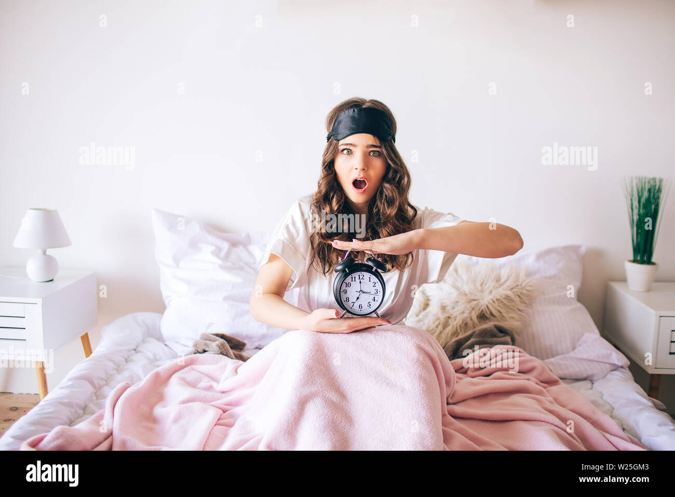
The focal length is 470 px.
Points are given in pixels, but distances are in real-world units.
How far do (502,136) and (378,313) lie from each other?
1.11m

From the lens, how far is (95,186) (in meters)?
2.19

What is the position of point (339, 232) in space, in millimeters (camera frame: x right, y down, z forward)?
(7, -48, 1410)

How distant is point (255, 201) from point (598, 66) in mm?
1610

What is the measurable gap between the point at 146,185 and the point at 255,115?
2.00ft

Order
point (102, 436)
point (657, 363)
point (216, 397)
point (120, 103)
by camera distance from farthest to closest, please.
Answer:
point (120, 103)
point (657, 363)
point (216, 397)
point (102, 436)

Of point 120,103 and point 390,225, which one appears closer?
point 390,225

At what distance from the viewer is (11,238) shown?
7.34ft

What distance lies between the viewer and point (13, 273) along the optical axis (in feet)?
6.96

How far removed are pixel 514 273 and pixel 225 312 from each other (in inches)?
46.1

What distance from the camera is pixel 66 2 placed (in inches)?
82.4

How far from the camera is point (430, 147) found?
82.0 inches

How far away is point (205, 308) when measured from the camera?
189 cm

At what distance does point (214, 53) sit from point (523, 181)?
149 cm

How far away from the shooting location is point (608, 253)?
213 cm

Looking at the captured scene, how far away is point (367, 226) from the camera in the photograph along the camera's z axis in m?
1.46

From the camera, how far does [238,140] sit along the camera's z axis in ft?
6.98

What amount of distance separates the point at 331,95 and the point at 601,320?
1615mm

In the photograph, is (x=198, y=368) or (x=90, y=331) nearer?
(x=198, y=368)

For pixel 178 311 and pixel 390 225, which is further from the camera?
pixel 178 311

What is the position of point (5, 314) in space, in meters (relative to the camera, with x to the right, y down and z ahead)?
(-1.30, 0.26, 1.84)

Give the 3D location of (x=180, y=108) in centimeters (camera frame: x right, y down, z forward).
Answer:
(-71, -64, 212)

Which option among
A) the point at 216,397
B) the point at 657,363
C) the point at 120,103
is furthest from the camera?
the point at 120,103
